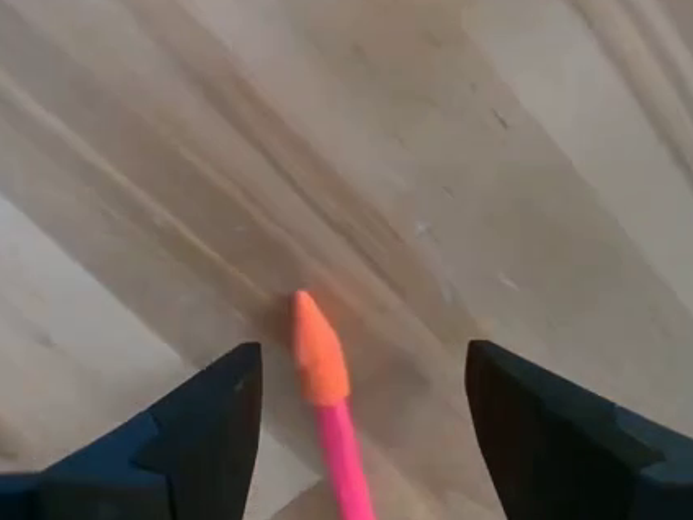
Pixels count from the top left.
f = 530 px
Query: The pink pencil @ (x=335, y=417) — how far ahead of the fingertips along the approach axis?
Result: Roughly 0.5 cm
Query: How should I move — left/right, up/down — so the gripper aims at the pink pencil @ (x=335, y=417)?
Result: 0.7 cm to the left; 1.7 cm down
